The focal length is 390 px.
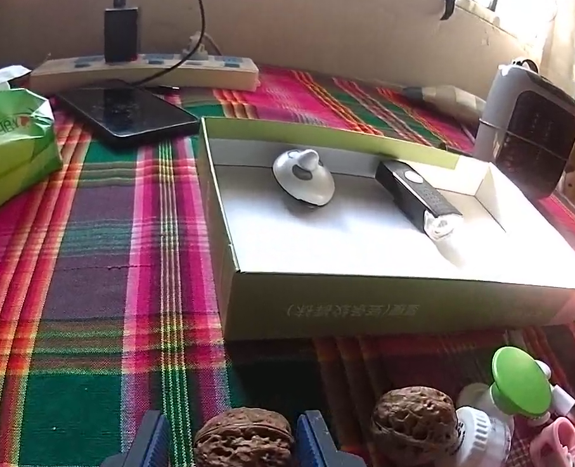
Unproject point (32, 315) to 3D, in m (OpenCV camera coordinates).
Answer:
(-0.104, 0.030, 0.133)

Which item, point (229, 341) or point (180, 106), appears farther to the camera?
point (180, 106)

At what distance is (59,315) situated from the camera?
137 mm

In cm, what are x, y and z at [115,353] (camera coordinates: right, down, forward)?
(-6.4, 4.3, 13.0)

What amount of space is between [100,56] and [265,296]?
41.4cm

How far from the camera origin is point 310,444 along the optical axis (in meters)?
0.092

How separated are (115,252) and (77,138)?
0.147 meters

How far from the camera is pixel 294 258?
0.635 ft

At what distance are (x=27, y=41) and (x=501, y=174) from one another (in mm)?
589

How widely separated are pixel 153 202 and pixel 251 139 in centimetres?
7.7

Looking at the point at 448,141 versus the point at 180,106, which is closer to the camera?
the point at 180,106

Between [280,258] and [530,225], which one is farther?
[530,225]

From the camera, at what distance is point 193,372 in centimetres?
13.1

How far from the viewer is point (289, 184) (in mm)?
227

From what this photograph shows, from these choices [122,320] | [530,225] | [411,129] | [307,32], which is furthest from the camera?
[307,32]

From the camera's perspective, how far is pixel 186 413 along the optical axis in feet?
0.387

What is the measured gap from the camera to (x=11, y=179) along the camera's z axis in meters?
0.181

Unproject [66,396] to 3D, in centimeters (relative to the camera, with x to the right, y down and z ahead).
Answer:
(-7.6, 5.4, 11.1)

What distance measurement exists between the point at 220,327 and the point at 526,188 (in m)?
0.372

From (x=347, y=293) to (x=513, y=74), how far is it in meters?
0.327

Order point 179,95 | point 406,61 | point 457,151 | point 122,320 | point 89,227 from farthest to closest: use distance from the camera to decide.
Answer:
point 406,61 → point 457,151 → point 179,95 → point 89,227 → point 122,320

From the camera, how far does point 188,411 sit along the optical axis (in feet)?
0.389

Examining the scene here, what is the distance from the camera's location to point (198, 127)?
11.70 inches
